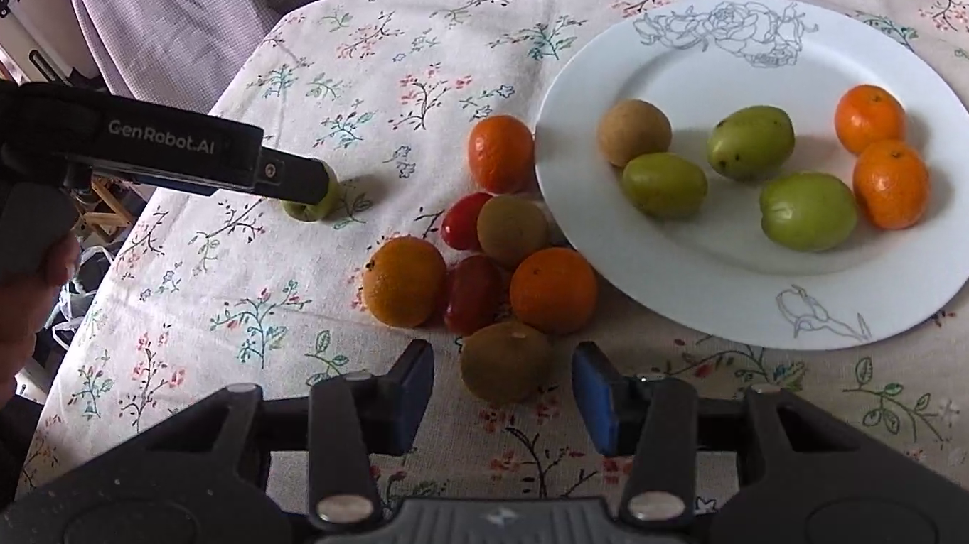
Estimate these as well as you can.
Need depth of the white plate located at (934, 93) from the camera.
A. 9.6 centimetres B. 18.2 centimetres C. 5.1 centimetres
B. 18.2 centimetres
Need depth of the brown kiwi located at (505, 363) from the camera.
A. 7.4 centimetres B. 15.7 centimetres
B. 15.7 centimetres
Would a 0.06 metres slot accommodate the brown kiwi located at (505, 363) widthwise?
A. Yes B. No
A. Yes
